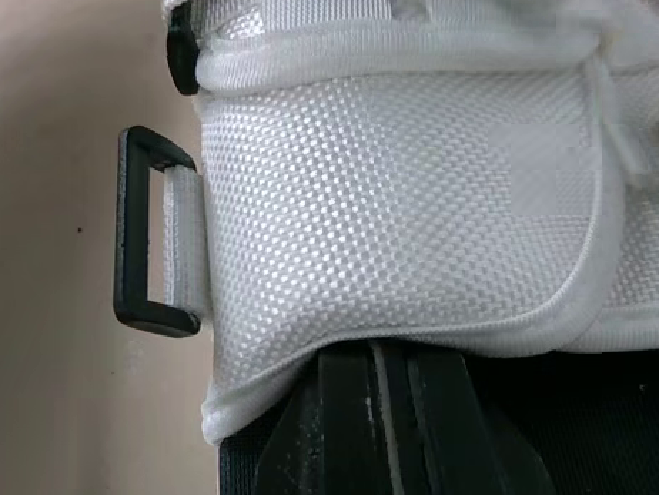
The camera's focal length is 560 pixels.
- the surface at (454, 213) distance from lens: 3.2 in
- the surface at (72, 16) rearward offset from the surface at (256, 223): 8.6 in
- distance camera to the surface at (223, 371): 3.4 in
